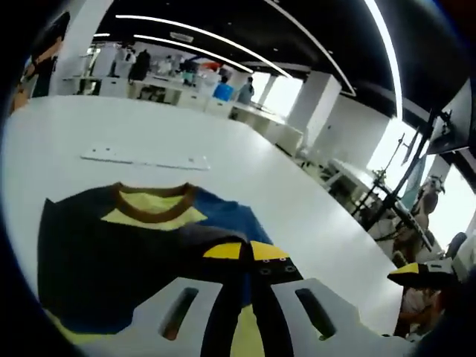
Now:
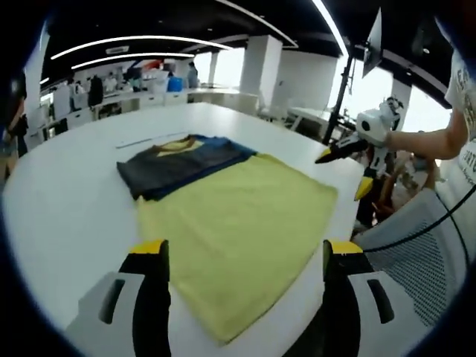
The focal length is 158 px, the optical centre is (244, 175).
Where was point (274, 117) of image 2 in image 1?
[312, 162]
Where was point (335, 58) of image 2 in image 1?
[387, 118]
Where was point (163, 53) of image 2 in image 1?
[224, 58]
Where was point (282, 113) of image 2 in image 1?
[322, 160]
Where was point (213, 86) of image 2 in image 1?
[261, 108]
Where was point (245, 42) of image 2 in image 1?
[306, 74]
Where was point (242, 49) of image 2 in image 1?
[301, 81]
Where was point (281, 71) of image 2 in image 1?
[333, 116]
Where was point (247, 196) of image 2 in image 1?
out of view
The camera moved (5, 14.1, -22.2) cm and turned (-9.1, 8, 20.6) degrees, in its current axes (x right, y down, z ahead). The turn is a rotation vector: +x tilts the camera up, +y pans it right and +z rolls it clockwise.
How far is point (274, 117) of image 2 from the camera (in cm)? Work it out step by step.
Match in image 1: (312, 162)
Lens distortion: small
Corrected for the turn = (312, 162) rotated by (9.1, -8, -20.6) degrees = (276, 119)
Disparity in x = 276 − 274 = 2 px, too small to triangulate
Depth by eye ≈ 337.3 cm
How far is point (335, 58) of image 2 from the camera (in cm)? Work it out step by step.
Match in image 1: (387, 118)
Lens distortion: too large to triangulate
Depth by eye ≈ 313.9 cm
